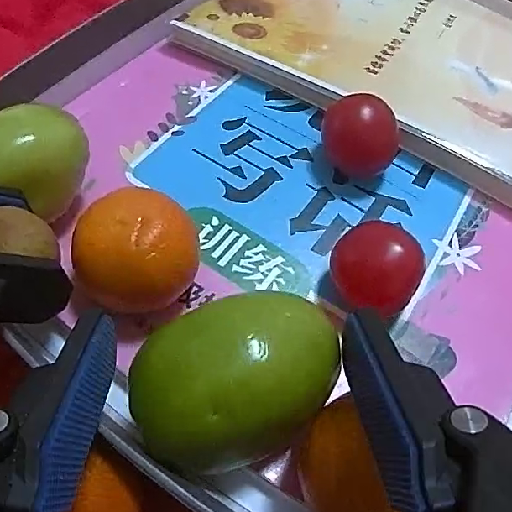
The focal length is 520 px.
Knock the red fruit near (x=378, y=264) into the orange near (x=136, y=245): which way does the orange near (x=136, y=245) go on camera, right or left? left
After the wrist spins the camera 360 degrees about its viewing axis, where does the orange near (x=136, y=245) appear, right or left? left
